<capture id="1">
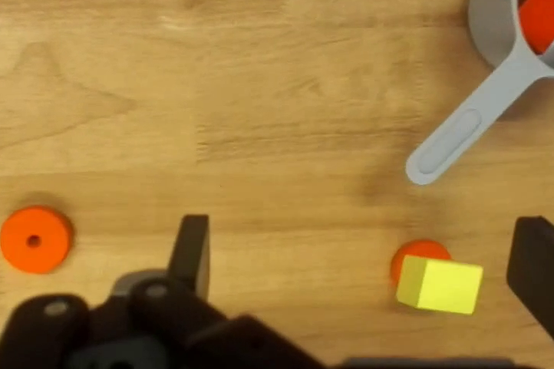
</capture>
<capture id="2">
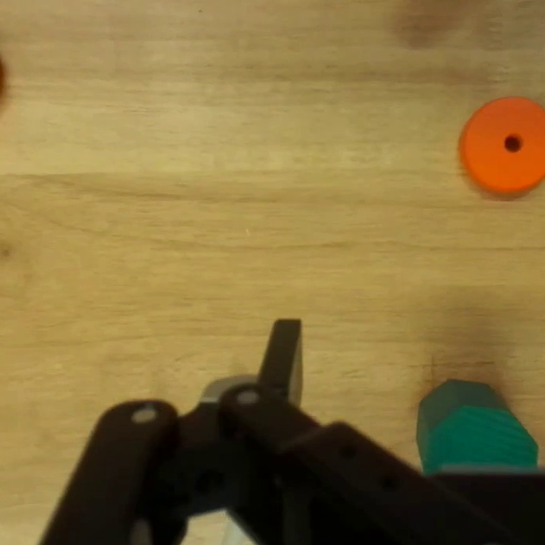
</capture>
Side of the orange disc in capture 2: right.
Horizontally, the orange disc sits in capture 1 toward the left.
